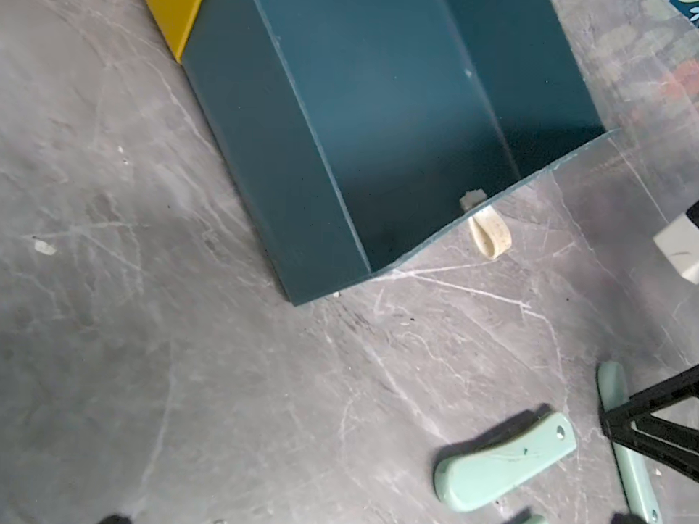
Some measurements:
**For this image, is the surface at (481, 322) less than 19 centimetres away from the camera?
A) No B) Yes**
A

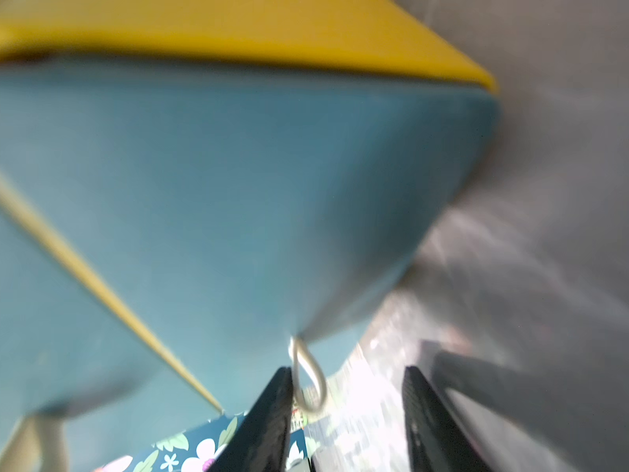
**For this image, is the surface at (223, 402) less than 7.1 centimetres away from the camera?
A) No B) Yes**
A

